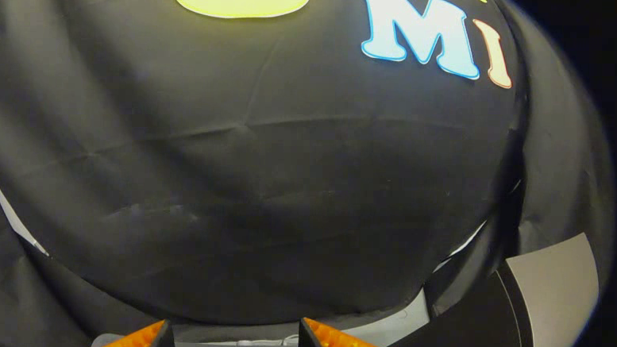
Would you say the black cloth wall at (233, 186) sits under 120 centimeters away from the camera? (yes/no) yes
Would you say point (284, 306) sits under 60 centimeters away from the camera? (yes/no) no
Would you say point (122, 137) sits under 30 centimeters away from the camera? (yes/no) no
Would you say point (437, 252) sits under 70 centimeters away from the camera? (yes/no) no
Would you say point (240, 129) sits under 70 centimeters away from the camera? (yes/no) yes
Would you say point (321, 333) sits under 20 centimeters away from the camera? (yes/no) yes
